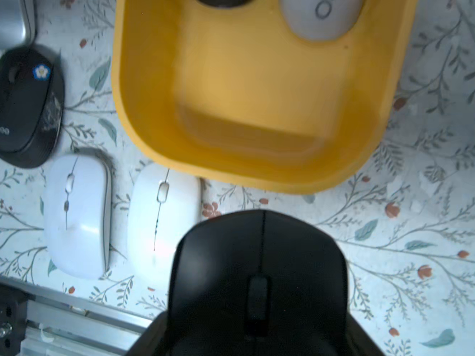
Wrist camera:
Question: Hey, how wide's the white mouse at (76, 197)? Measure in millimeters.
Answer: 57 mm

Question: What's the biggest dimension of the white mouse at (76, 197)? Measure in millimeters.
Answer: 107 mm

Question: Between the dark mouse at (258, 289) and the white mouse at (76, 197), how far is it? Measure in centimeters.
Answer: 21.0 cm

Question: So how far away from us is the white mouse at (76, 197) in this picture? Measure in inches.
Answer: 8.3 in

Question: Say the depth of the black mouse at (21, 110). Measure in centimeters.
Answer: 20.3 cm

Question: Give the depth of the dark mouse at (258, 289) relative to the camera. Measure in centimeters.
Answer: 7.3 cm

